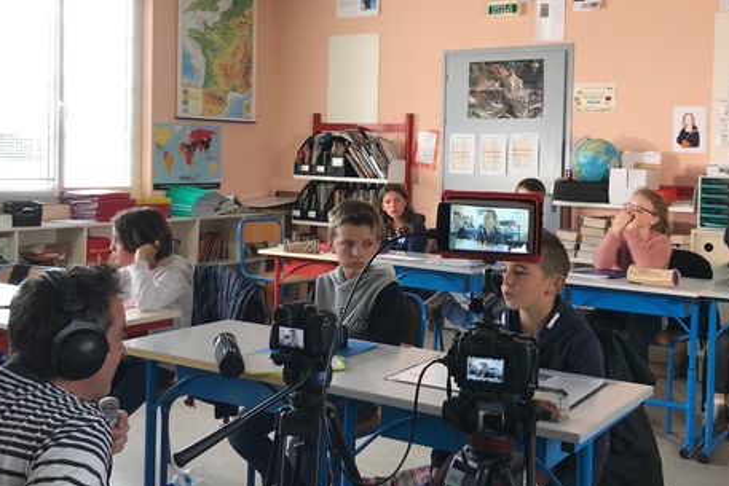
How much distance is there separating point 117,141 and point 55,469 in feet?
19.2

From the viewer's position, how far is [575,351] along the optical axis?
250 cm

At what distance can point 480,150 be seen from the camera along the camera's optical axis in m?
6.93

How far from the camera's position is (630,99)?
247 inches

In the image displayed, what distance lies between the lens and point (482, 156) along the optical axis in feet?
22.7

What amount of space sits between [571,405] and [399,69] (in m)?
5.39

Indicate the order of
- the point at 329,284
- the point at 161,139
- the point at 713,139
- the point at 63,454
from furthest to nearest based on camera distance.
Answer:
1. the point at 161,139
2. the point at 713,139
3. the point at 329,284
4. the point at 63,454

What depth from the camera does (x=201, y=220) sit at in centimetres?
718

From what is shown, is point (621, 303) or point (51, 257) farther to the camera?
point (51, 257)

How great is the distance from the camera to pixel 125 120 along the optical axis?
6.93 meters

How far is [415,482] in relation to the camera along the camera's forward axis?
334 cm

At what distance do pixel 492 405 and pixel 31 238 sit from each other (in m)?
4.98

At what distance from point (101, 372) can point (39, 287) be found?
16 centimetres

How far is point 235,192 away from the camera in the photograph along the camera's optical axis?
7.73 m

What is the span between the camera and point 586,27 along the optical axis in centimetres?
640

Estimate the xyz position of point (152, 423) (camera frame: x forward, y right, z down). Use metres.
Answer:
(2.78, -0.62, 0.53)

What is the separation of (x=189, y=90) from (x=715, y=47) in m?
3.73

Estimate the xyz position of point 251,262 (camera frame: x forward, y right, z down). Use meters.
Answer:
(7.44, -0.88, 0.15)

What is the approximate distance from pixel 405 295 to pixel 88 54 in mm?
4106

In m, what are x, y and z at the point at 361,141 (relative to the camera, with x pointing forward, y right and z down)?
(7.14, -0.02, -0.76)

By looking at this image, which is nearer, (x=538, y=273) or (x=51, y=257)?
(x=538, y=273)

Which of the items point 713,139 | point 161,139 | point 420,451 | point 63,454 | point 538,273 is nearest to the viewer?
point 63,454

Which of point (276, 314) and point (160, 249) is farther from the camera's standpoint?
point (160, 249)
